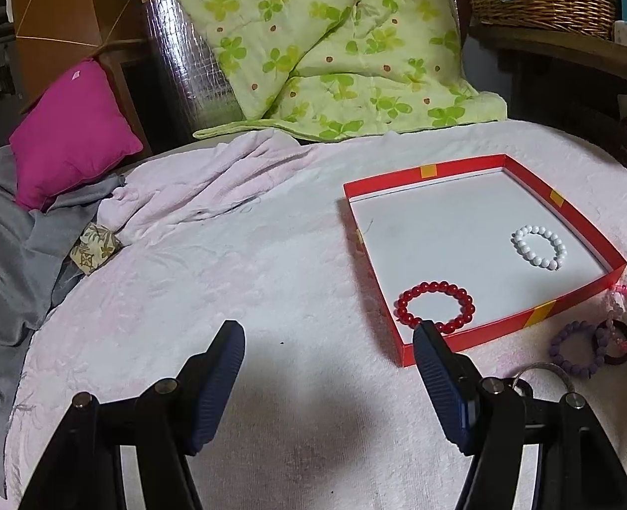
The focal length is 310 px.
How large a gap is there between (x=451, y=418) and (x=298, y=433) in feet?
0.548

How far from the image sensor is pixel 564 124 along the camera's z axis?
711 millimetres

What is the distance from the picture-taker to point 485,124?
0.585 meters

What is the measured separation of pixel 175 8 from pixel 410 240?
1023 millimetres

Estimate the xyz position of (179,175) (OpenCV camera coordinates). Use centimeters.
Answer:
(-27.2, -15.8, 56.0)

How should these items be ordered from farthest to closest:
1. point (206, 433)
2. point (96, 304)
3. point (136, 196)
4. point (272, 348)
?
point (136, 196) → point (96, 304) → point (272, 348) → point (206, 433)

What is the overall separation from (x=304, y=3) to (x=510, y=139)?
0.647 meters

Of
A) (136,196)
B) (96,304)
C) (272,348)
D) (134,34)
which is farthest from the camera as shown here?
(134,34)

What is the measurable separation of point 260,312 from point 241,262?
0.092m

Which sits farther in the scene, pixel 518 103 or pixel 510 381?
pixel 518 103

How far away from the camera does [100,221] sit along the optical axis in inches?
21.67

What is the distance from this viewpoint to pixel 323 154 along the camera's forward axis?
23.64 inches

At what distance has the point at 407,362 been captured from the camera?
21.6 cm

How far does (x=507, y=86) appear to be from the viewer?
0.846 meters

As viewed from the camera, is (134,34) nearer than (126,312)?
No

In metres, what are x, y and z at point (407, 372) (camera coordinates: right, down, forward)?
(0.073, 0.094, 0.220)

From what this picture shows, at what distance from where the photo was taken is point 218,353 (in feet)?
0.307

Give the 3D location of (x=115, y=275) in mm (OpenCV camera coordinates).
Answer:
(-345, 37, 449)

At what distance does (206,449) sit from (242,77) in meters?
0.884

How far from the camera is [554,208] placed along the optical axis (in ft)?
0.980

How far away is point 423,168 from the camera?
40.0 cm

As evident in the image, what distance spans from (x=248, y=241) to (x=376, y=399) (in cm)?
27.6
